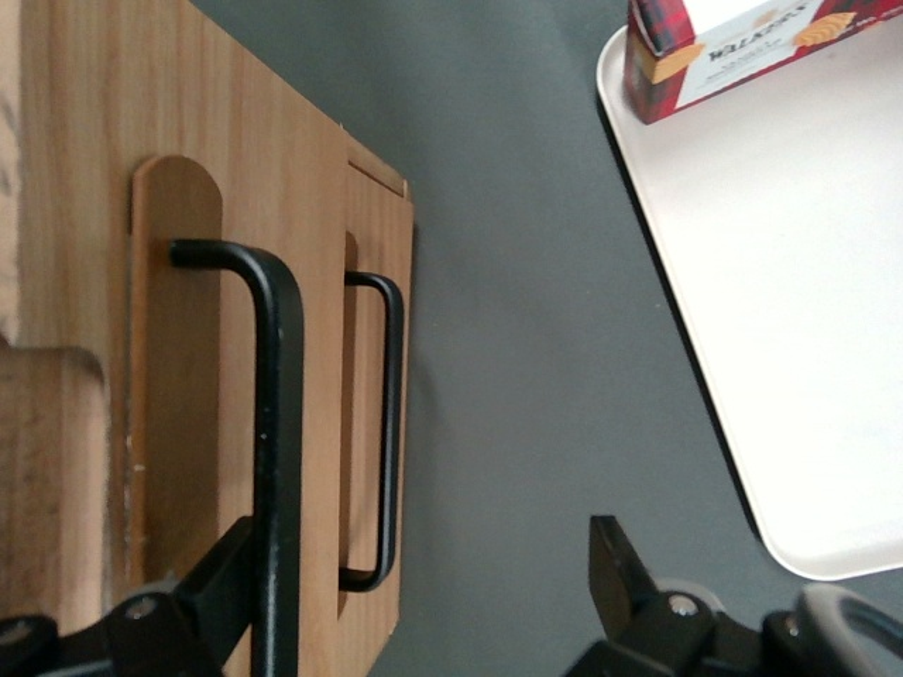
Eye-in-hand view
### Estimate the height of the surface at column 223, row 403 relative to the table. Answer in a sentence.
It's 9.4 in up.

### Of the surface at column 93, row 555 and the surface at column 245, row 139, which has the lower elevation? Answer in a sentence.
It's the surface at column 245, row 139.

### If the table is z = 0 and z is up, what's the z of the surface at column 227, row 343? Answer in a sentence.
It's 9.3 in up.

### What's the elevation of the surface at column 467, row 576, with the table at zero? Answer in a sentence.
Its height is 0.0 in.

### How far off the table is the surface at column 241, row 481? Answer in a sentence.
It's 9.1 in up.

